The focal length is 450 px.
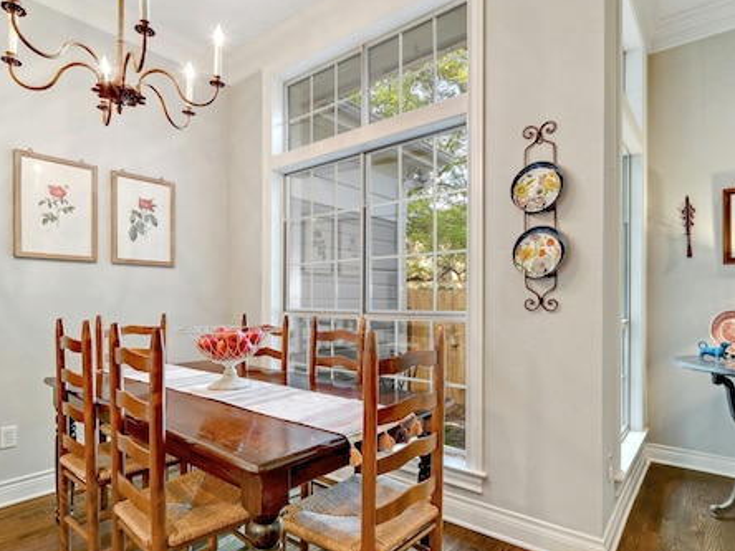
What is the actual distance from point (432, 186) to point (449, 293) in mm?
646

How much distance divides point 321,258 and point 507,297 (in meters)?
1.56

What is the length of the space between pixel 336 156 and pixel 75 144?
5.36 feet

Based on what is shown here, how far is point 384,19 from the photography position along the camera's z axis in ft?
9.24

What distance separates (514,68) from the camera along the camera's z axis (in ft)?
7.11

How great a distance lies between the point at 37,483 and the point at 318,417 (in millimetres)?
2277

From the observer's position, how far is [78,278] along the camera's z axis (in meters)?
2.96

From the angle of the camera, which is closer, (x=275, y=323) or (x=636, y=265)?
(x=636, y=265)

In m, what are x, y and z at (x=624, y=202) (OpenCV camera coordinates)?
(1.77, -0.49, 3.01)

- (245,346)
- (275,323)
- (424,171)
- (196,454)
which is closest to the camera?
(196,454)

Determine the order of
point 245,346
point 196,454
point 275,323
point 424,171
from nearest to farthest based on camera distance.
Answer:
point 196,454 → point 245,346 → point 424,171 → point 275,323

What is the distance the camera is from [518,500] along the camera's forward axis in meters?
2.02

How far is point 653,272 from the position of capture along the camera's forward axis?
9.96ft

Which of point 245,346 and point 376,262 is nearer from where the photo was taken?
point 245,346

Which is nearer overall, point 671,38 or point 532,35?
point 532,35

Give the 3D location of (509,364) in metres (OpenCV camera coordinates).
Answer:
(0.69, 0.44, 2.10)

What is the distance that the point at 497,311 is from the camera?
2159 millimetres

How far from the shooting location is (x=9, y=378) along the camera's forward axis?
2658mm

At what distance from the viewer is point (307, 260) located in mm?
3402

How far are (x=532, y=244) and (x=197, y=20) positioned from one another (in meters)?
2.79

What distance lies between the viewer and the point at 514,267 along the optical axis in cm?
211

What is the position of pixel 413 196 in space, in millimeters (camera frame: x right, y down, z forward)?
(289, -477, 2761)

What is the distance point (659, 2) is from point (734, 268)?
1755 mm
